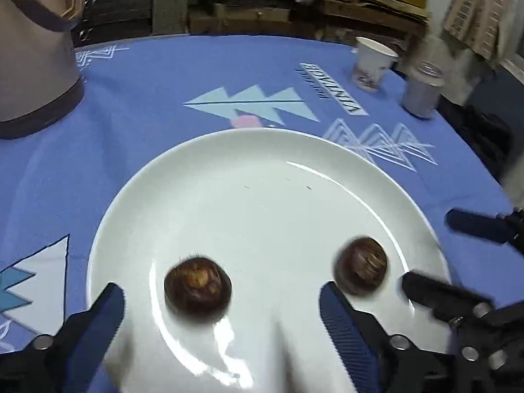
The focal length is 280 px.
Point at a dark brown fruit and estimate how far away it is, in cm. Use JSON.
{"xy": [197, 287], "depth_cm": 15.5}
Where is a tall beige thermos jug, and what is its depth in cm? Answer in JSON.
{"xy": [37, 87], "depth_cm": 26.1}
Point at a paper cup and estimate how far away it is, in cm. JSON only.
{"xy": [375, 59], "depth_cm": 35.4}
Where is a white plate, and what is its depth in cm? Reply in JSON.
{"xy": [255, 391], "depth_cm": 14.0}
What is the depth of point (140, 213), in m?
0.194
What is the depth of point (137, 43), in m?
0.453
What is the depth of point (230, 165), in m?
0.238
